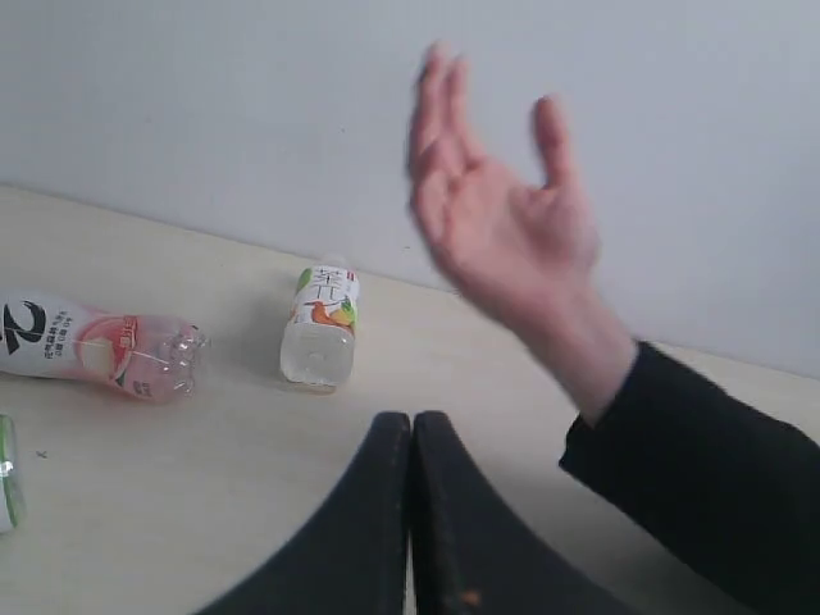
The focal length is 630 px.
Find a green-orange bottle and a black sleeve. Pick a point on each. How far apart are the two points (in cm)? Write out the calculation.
Green-orange bottle: at (320, 327), depth ≈ 53.2 cm
Black sleeve: at (718, 474), depth ≈ 31.5 cm
Gap in the image plane ≈ 23.3 cm
Depth gap = 53.2 - 31.5 = 21.7 cm
Distance = sqrt(gap in the image plane^2 + depth gap^2) = sqrt(23.3^2 + 21.7^2) = 31.8 cm
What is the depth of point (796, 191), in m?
0.616
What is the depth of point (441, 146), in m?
0.330
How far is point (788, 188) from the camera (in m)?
0.616
